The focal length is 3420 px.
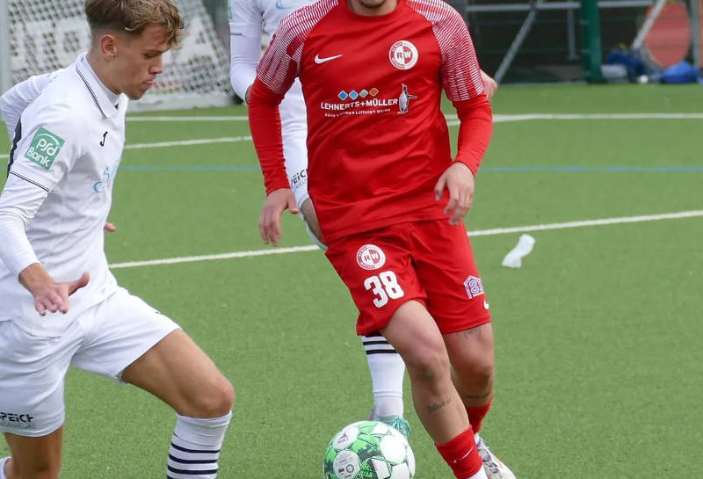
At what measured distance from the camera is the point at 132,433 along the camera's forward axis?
12.4m

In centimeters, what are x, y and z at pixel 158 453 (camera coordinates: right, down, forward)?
(-67, 74, 1184)

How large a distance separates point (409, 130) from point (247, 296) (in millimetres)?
7238

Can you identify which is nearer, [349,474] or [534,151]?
[349,474]

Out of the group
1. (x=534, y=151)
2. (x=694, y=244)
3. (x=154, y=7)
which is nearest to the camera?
(x=154, y=7)

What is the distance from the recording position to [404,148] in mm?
10364

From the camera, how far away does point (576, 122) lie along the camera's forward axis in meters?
35.0

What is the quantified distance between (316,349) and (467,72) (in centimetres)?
471

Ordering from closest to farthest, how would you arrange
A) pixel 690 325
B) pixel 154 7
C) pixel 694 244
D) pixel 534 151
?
pixel 154 7 → pixel 690 325 → pixel 694 244 → pixel 534 151

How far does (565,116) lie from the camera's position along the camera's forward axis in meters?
36.4

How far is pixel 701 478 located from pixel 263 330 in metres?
5.11

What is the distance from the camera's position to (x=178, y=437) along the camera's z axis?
8961 mm

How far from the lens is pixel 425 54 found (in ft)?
34.1

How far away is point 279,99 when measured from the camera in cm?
1101

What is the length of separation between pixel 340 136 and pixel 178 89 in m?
29.8

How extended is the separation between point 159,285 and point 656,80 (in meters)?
27.5

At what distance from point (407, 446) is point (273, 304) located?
6.91 meters

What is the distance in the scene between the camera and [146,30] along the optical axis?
8.69 metres

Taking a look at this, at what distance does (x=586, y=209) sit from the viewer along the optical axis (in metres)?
23.1

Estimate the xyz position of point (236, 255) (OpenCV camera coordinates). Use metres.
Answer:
(-0.68, 0.09, 20.15)

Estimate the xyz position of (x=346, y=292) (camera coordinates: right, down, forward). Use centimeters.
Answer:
(-2, 27, 1758)

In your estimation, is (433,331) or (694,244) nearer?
(433,331)

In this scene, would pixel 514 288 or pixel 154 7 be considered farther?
pixel 514 288
